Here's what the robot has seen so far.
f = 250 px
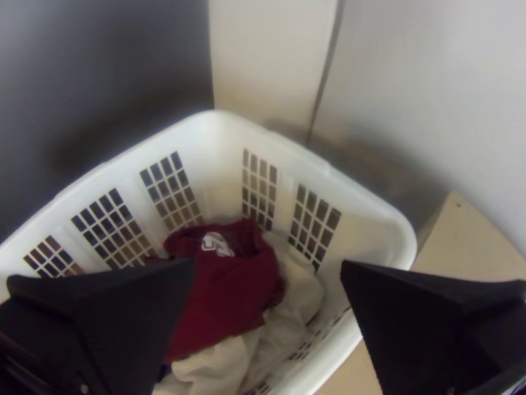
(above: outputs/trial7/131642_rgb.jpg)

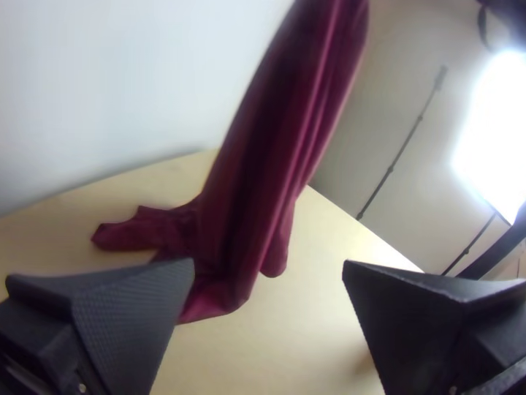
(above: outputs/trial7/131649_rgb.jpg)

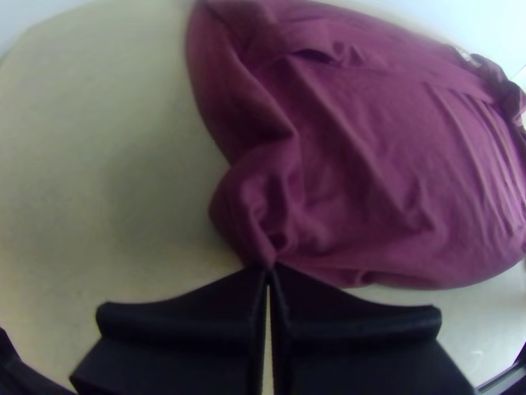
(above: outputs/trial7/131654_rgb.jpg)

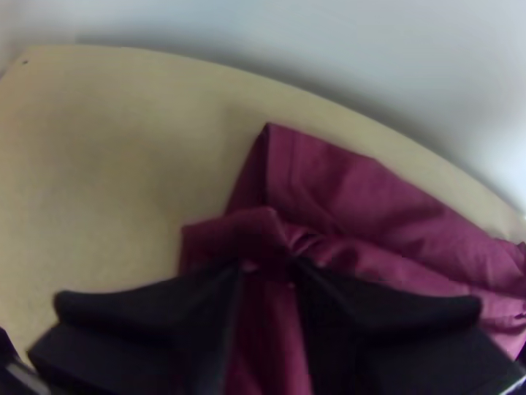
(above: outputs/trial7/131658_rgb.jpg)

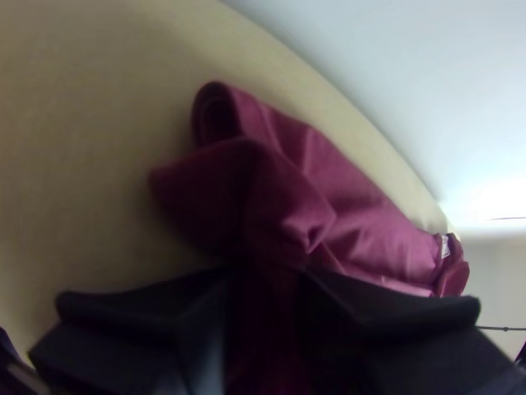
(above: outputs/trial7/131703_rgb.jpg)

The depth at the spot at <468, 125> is 12 inches.
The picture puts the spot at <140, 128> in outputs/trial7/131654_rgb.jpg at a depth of 6 inches.
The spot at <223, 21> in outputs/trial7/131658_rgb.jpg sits 9 inches from the camera.
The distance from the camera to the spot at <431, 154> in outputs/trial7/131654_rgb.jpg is 7 inches.
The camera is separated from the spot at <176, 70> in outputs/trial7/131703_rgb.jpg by 4 inches.
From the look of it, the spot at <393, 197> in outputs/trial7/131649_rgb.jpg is 60 inches from the camera.
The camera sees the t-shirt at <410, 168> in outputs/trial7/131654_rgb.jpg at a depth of 7 inches.
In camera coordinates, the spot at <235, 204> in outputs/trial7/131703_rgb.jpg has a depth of 4 inches.
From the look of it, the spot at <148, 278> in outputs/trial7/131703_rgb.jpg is 3 inches from the camera.
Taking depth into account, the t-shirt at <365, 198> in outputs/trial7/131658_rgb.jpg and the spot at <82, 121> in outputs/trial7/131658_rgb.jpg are 8 inches apart.
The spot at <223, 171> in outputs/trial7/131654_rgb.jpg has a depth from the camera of 6 inches.
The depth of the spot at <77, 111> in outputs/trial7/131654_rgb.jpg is 6 inches.
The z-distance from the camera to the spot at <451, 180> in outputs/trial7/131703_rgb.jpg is 21 inches.
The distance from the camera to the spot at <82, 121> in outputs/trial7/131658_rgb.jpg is 5 inches.
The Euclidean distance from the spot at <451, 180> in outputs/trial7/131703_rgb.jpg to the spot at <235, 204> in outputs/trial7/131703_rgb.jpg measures 27 inches.
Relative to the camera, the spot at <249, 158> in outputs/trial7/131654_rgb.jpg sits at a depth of 5 inches.
